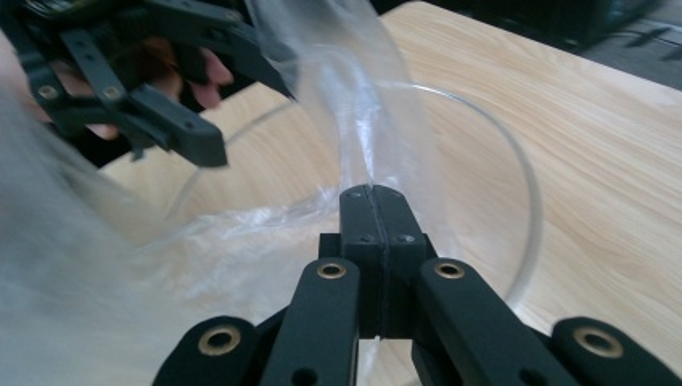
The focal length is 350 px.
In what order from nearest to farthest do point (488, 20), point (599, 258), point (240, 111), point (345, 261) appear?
point (345, 261)
point (599, 258)
point (240, 111)
point (488, 20)

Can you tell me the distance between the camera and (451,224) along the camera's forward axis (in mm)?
306

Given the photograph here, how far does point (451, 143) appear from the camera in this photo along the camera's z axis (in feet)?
1.20

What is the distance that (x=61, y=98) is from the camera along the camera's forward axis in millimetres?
134

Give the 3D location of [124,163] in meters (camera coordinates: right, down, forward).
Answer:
(-0.325, -0.045, 0.525)

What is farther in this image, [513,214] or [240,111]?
[240,111]

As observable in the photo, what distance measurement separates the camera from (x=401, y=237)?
0.266 ft

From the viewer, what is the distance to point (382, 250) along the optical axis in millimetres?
79

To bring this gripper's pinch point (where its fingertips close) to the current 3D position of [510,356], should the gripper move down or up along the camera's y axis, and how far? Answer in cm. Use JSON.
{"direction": "down", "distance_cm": 1.7}

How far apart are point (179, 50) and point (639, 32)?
5.665 feet

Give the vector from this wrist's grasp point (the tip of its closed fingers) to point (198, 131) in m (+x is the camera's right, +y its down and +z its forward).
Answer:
(-0.061, -0.029, 0.017)

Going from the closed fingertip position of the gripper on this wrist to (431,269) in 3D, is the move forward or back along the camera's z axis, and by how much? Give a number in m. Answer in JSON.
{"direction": "back", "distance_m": 0.041}

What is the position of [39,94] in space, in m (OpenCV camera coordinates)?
(-0.115, -0.038, 0.133)

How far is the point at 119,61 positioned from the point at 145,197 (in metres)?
0.31

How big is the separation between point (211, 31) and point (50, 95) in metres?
0.08

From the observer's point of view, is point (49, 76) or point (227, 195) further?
point (227, 195)

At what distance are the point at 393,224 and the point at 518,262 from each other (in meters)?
0.22

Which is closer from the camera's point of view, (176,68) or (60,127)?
(60,127)

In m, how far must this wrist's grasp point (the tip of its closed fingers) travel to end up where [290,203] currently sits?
0.27

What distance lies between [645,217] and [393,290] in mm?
287

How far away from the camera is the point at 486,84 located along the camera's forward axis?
1.342 ft

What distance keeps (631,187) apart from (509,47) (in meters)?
0.24

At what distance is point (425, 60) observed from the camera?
1.563 ft

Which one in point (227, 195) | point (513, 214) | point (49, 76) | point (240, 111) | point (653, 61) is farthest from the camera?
point (653, 61)

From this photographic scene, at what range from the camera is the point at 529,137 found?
0.34 m

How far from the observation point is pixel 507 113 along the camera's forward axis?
1.218 ft

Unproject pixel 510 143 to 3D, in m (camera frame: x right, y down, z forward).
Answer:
(0.168, -0.048, 0.344)
